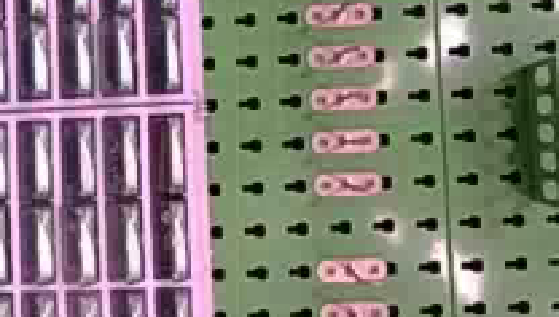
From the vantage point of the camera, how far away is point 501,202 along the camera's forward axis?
2.299 ft

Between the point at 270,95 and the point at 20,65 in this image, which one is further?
the point at 270,95

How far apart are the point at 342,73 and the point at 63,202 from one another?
34.8 cm

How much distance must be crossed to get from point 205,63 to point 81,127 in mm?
207

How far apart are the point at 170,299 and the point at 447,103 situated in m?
0.386

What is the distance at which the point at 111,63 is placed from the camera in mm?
527

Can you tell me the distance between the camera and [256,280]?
27.14 inches

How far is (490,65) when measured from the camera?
2.286 feet

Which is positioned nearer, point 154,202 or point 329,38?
point 154,202

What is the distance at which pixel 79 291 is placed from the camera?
53.1cm

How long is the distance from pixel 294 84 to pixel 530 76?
26.3cm

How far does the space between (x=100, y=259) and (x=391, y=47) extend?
1.325 ft

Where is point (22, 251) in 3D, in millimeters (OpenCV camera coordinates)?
(-239, 87, 526)

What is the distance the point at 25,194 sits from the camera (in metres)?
0.523

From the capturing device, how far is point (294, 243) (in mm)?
691

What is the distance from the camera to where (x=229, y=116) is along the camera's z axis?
0.684 meters

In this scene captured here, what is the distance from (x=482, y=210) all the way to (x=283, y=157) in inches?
9.29

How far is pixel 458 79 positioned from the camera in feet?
2.281

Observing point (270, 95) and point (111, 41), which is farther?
point (270, 95)

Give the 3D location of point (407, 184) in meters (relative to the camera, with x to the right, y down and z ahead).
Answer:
(0.146, 0.028, 0.695)

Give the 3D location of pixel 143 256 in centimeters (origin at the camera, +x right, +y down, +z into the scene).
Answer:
(-12.6, 9.0, 53.3)
